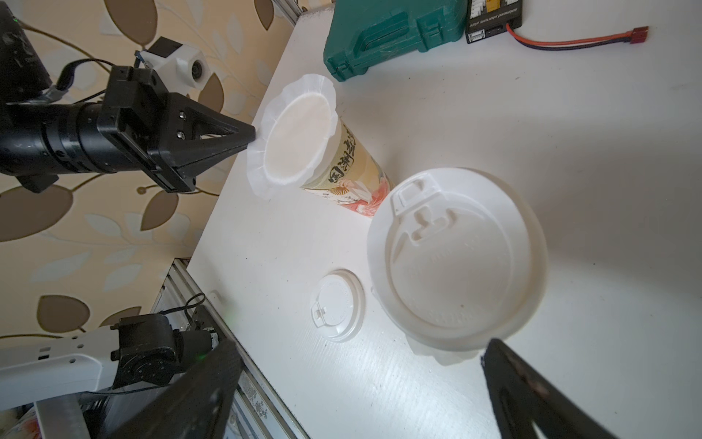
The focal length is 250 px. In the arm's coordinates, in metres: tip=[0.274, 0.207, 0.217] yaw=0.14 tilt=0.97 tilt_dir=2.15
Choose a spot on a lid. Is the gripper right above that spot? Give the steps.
Lid: at (457, 243)
Spot straight below the gripper: (462, 333)
Gap right in the image ≈ 0.036 m (as if seen from straight overhead; perspective puts the point's pixel left of the landing spot)
Gap up in the image ≈ 0.045 m
Image right, in the arm's axes = (cos(yaw), sin(yaw)) = (cos(0.14), sin(0.14)) = (0.990, 0.140)
Image up, in the arm's axes = (-sin(yaw), cos(yaw)) = (-0.140, 0.990)
Move = gap right · image right + gap up · image up = 0.036 · (0.990, 0.140) + 0.045 · (-0.140, 0.990) = (0.029, 0.050) m
New position = tip + move = (0.274, 0.207) + (0.029, 0.050) = (0.303, 0.257) m
Length of the move = √(0.029² + 0.050²) = 0.058 m
Lined up (within 0.02 m)? 0.058 ≥ 0.02, so no
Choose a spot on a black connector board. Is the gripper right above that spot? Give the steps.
Black connector board: at (483, 22)
Spot straight below the gripper: (462, 333)
Gap right in the image ≈ 0.085 m
Gap up in the image ≈ 0.366 m
Image right, in the arm's axes = (cos(yaw), sin(yaw)) = (cos(0.14), sin(0.14)) = (0.990, 0.140)
Image up, in the arm's axes = (-sin(yaw), cos(yaw)) = (-0.140, 0.990)
Move = gap right · image right + gap up · image up = 0.085 · (0.990, 0.140) + 0.366 · (-0.140, 0.990) = (0.033, 0.374) m
New position = tip + move = (0.274, 0.207) + (0.033, 0.374) = (0.307, 0.581) m
Length of the move = √(0.033² + 0.374²) = 0.375 m
Lined up (within 0.02 m)? 0.375 ≥ 0.02, so no
